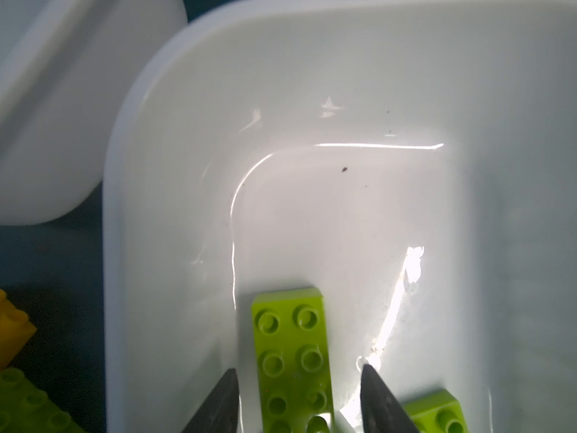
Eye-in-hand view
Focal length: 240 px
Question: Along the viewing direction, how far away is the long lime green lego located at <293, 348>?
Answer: roughly 10.0cm

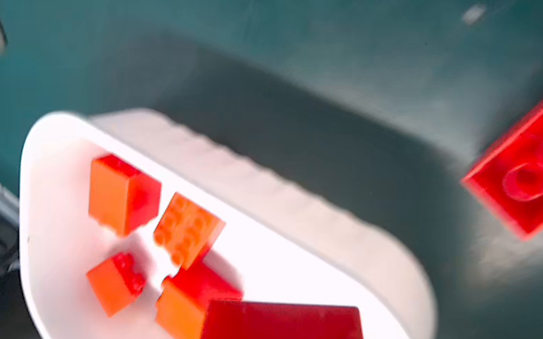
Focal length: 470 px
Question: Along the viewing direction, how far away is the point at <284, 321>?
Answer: roughly 9.4cm

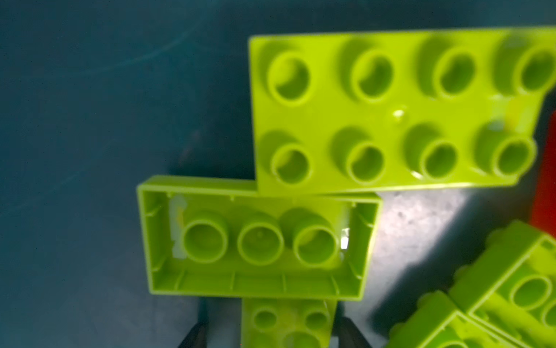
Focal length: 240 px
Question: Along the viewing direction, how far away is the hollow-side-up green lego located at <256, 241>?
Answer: roughly 6.9cm

